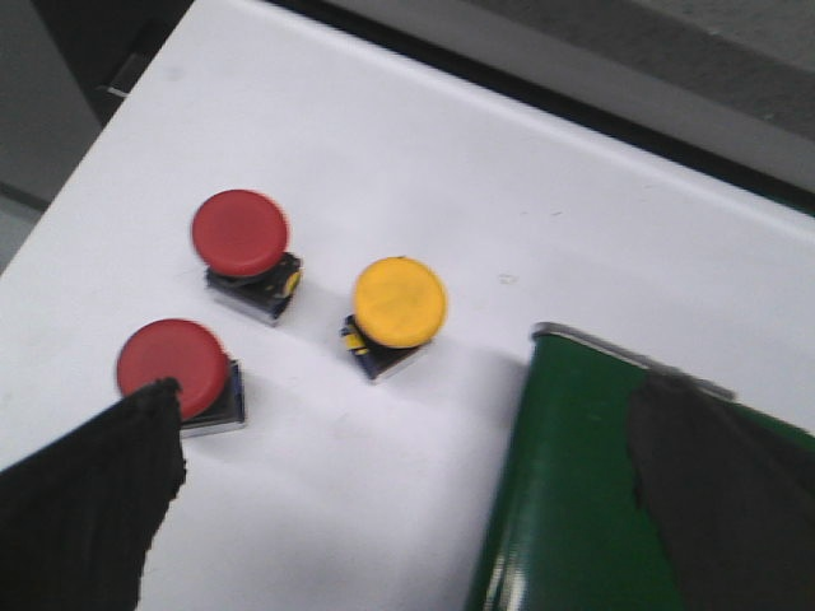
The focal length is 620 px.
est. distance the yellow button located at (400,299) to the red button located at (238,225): 7.1 cm.
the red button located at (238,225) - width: 3.7 cm.
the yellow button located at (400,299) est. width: 3.6 cm.
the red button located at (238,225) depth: 25.0 cm.
